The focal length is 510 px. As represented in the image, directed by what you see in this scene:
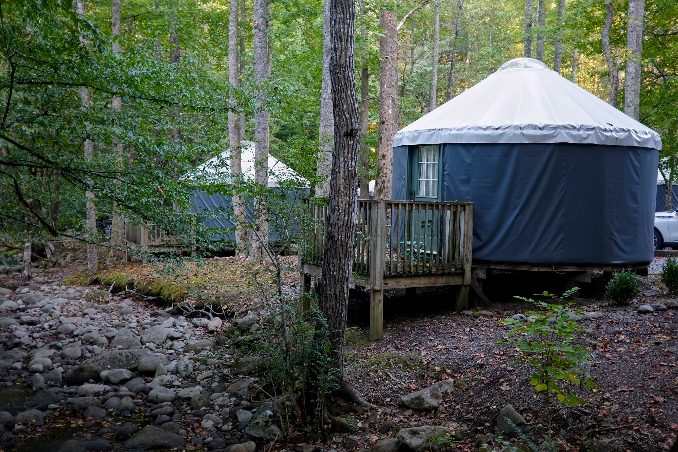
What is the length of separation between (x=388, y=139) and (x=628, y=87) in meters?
4.71

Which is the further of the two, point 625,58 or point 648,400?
point 625,58

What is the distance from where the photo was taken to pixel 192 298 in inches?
351

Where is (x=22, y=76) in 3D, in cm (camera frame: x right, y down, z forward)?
(-255, -120, 413)

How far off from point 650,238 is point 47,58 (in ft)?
24.9

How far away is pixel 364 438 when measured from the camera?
13.7ft

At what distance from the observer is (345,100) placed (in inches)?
172

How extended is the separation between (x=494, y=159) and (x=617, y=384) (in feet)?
11.5

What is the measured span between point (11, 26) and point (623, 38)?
1494 cm

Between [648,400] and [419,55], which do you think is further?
[419,55]

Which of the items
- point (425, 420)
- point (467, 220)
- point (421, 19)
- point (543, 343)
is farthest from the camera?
point (421, 19)

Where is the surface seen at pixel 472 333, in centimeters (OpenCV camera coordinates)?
(147, 119, 566)

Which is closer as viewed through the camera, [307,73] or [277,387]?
[277,387]

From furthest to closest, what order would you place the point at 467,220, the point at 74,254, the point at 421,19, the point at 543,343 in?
the point at 421,19, the point at 74,254, the point at 467,220, the point at 543,343

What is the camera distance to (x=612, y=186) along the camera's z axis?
21.8 ft

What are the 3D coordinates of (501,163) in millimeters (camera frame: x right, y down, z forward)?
(2152, -822, 6758)

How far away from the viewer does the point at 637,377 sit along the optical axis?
405cm

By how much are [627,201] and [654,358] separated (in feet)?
9.97

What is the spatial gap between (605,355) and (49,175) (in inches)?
210

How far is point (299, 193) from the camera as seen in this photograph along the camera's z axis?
6.14 m

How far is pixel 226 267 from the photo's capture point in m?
10.5

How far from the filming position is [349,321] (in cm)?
696

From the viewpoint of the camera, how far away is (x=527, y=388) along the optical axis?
4.16 meters
